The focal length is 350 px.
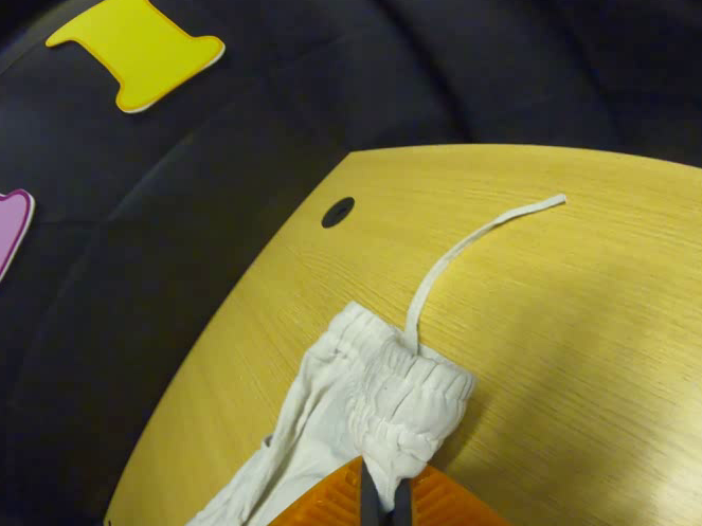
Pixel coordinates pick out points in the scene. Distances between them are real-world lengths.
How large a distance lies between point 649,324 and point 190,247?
53.0 centimetres

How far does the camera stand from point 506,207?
25.3cm

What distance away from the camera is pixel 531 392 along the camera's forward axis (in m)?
0.146

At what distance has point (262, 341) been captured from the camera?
364 mm

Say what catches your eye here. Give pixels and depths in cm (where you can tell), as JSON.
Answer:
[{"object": "white drawstring", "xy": [430, 279], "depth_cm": 25.1}, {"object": "wooden table", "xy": [654, 327], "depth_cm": 11.9}, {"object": "elastic waistband", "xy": [395, 391]}]

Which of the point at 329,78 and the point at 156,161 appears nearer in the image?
the point at 156,161

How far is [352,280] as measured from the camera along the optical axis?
12.69 inches

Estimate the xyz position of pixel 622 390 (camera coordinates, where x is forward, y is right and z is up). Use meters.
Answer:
(0.114, 0.130, -0.064)

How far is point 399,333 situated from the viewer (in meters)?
0.233

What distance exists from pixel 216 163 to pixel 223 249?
153 mm

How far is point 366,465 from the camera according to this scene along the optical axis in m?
0.114

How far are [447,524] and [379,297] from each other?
219 millimetres

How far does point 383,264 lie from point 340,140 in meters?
0.371

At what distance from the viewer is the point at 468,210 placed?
0.922ft

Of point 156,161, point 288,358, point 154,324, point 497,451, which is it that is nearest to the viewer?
point 497,451

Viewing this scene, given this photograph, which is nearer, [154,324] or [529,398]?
[529,398]

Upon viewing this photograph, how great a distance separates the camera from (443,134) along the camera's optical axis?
0.571 m

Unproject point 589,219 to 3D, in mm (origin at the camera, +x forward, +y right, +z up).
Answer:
(191, 161, 41)
